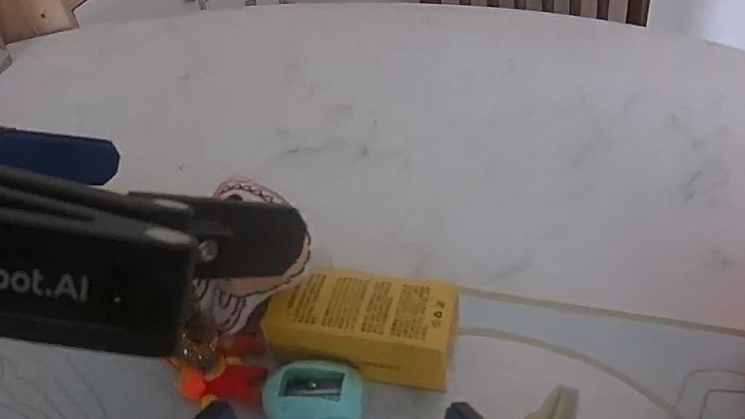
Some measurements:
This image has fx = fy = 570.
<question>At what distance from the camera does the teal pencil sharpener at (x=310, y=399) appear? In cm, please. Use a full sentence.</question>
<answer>The distance from the camera to the teal pencil sharpener at (x=310, y=399) is 20.3 centimeters.</answer>
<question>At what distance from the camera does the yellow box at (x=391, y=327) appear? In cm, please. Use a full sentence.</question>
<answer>The distance from the camera to the yellow box at (x=391, y=327) is 20.6 centimeters.</answer>
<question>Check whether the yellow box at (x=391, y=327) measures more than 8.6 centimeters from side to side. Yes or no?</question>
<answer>no</answer>
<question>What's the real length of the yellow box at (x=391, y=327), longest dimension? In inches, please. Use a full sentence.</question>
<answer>In real life, the yellow box at (x=391, y=327) is about 2.8 inches long.</answer>
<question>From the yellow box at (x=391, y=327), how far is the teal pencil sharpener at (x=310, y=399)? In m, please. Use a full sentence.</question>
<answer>The real-world distance between the yellow box at (x=391, y=327) and the teal pencil sharpener at (x=310, y=399) is approximately 0.040 meters.</answer>
